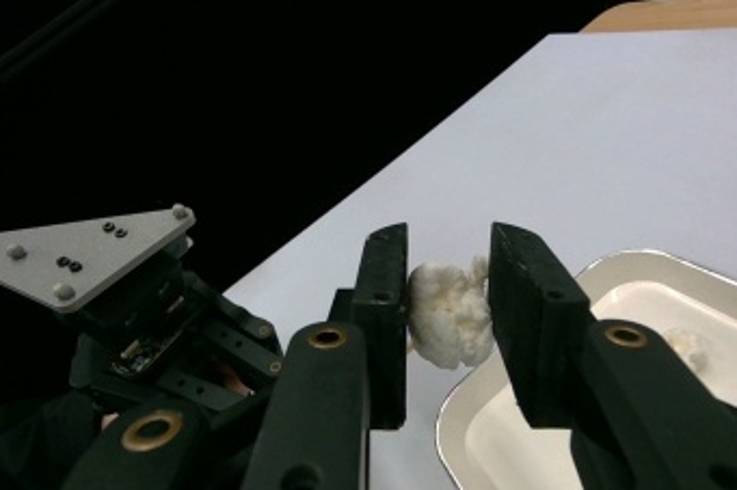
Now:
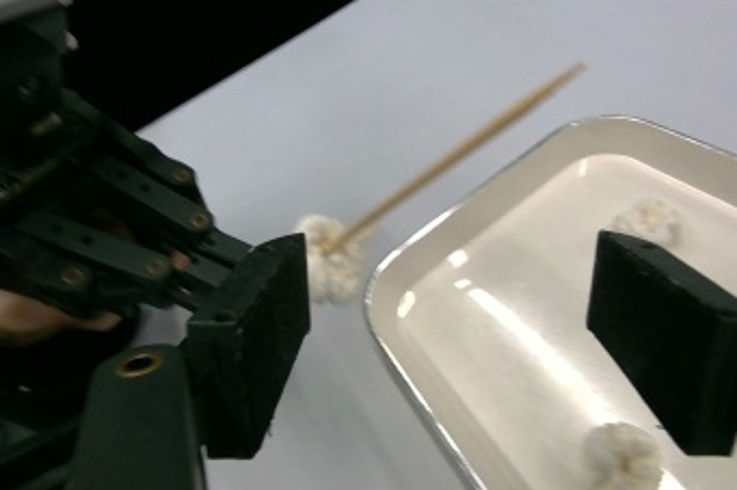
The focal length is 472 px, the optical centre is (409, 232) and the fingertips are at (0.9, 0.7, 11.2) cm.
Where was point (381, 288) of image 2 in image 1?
[447, 420]
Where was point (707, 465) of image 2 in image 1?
out of view
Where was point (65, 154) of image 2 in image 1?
[186, 326]
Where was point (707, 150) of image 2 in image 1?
[720, 279]
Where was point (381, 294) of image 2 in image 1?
[448, 425]
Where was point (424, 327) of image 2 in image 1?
[485, 450]
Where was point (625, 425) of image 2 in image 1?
out of view
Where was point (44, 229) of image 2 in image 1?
[173, 384]
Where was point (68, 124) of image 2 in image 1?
[188, 301]
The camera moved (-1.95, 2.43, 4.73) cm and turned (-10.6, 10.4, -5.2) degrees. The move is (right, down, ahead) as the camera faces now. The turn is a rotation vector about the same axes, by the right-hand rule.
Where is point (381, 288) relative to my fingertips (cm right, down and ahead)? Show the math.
Match in image 1: (447, 420)
Lens distortion: small, but there's too little parallax to triangulate reliably
Depth: about 20.3 cm
Right of the camera = (x - centre x) * depth / focal length = (381 - 409) * 20.3 / 472 = -1.2 cm
Down from the camera = (y - centre y) * depth / focal length = (288 - 232) * 20.3 / 472 = 2.4 cm
Offset = (right, down, depth) - fingertips = (-1.2, 2.4, 20.3) - (0.9, 0.7, 11.2) = (-2.1, 1.7, 9.1) cm
Between the fingers? no
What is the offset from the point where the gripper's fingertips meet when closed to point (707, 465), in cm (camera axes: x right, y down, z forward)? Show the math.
Match in image 1: out of view, so can't triangulate
Depth: about 13.4 cm
Right of the camera: about 8.6 cm
Down from the camera: about 6.7 cm
Offset = (right, down, depth) - fingertips = (8.6, 6.7, 13.4) - (0.9, 0.7, 11.2) = (7.7, 6.0, 2.2) cm
Between the fingers? no
